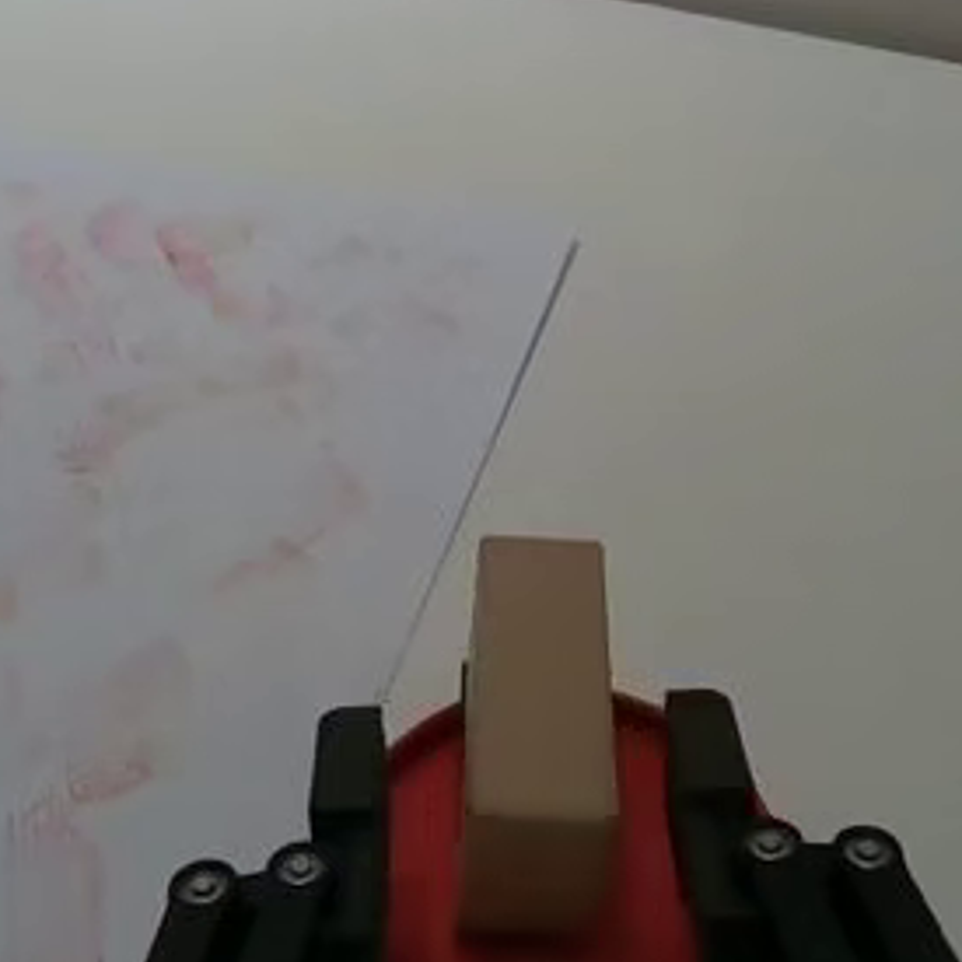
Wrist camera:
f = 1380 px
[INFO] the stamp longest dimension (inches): 1.9
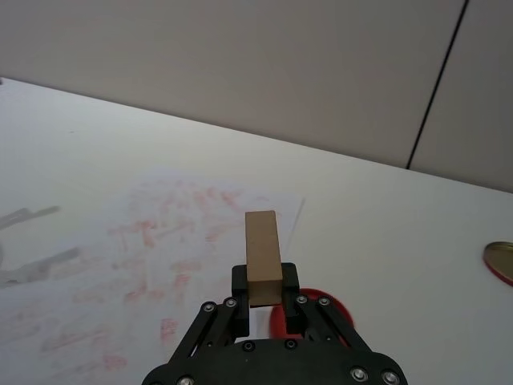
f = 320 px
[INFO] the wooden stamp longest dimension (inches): 2.0
